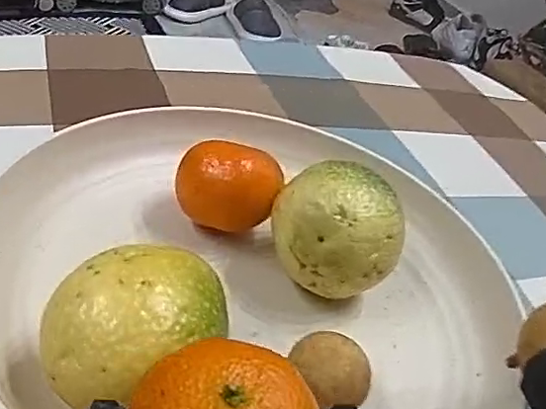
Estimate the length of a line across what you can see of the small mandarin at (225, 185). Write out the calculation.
Real size ≈ 4.1 cm
Edges: (208, 231), (243, 142)
Size in the image = √((243 - 208)² + (231 - 142)²) = 96 px
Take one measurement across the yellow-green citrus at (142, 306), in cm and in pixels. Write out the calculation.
Real size ≈ 5.9 cm
Edges: (44, 376), (206, 262)
Size in the image = √((206 - 44)² + (376 - 262)²) = 198 px
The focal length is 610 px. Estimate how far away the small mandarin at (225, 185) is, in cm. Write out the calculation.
Depth = focal length × real size / size in the image = 610 × 4.1 / 96 = 26.1 cm
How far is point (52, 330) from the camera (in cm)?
17.0
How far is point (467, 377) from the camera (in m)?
0.23
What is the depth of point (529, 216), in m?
0.36
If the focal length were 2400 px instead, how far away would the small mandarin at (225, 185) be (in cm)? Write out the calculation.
Depth = focal length × real size / size in the image = 2400 × 4.1 / 96 = 102.5 cm
